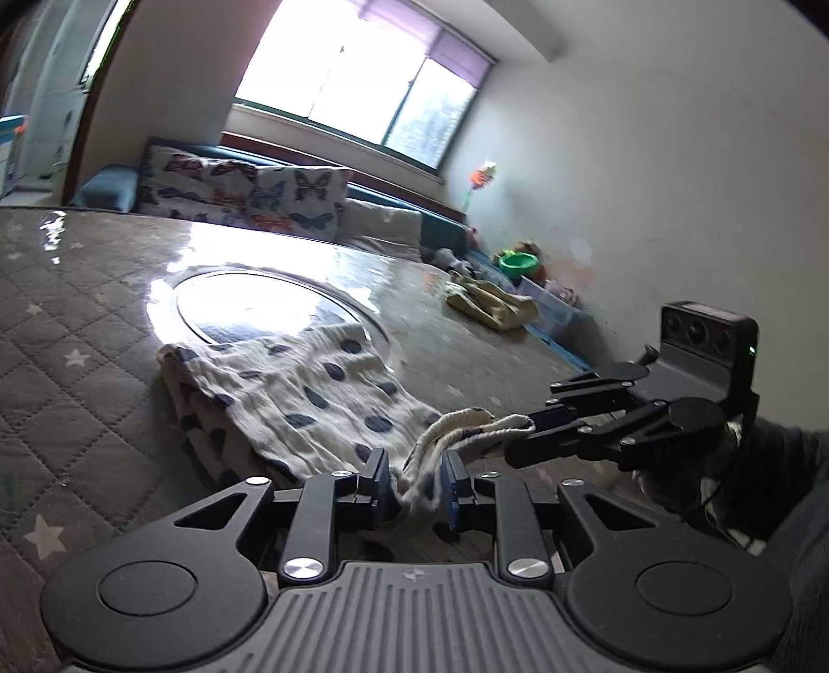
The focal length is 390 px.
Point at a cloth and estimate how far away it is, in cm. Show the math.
Pixel: (482, 300)
Edge pixels: (446, 288), (531, 320)
Apparent span = √((531 - 446)² + (320 - 288)²) = 91 px
Physical span ≈ 19.3 cm
Distance from the camera = focal length · physical span / apparent span = 390 · 19.3 / 91 = 82.7 cm
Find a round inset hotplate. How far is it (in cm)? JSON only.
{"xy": [231, 305], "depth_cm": 37.8}
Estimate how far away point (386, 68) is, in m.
2.35
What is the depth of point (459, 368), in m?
0.49
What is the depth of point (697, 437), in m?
0.17
